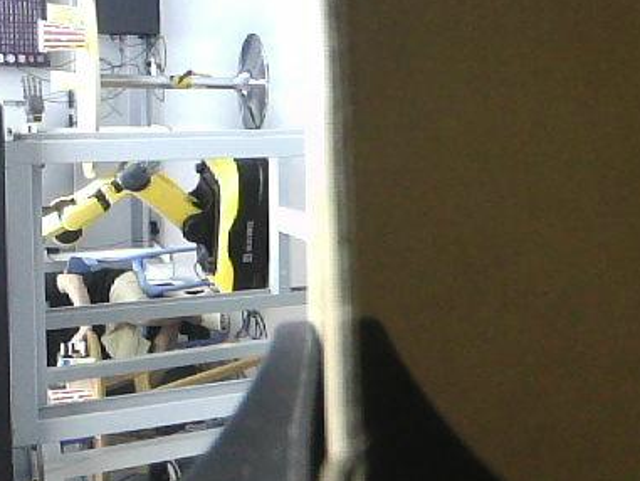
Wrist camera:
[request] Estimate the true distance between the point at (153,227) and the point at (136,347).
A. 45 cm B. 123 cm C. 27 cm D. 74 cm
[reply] B.
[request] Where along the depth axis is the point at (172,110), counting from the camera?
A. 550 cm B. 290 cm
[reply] A.
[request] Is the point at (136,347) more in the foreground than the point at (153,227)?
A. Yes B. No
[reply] A.
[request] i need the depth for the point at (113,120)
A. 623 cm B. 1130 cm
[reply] A.
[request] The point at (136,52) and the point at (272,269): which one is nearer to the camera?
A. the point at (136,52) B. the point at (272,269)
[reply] B.
